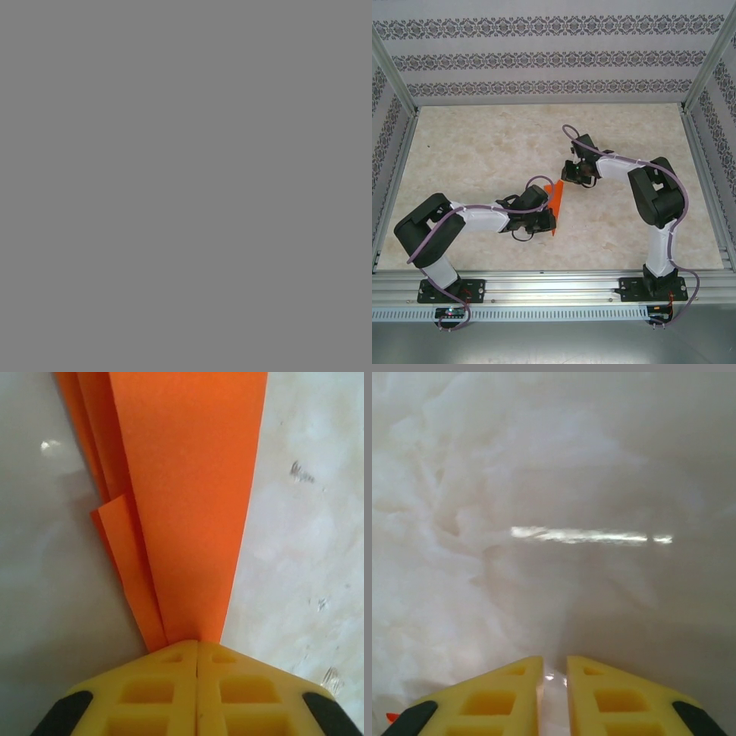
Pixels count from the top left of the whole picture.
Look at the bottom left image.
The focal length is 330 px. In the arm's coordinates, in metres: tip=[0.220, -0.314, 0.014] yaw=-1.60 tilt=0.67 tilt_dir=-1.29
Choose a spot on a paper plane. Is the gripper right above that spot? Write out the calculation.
Paper plane: at (184, 459)
Going straight down, the gripper lands at: (190, 652)
Offset right in the image ~ -0.007 m
Offset up in the image ~ 0.056 m
Image right, in the arm's axes = (cos(yaw), sin(yaw)) = (cos(-1.60), sin(-1.60)) = (-0.029, -1.000)
Image up, in the arm's axes = (-sin(yaw), cos(yaw)) = (1.000, -0.029)
Move = offset right * image right + offset up * image up = -0.007 * (-0.029, -1.000) + 0.056 * (1.000, -0.029) = (0.056, 0.005) m
Target = tip + move = (0.220, -0.314) + (0.056, 0.005) = (0.276, -0.309) m
Length of the move = sqrt(0.056**2 + 0.005**2) = 0.056 m
Lined up (within 0.02 m)? 0.056 >= 0.02, so no
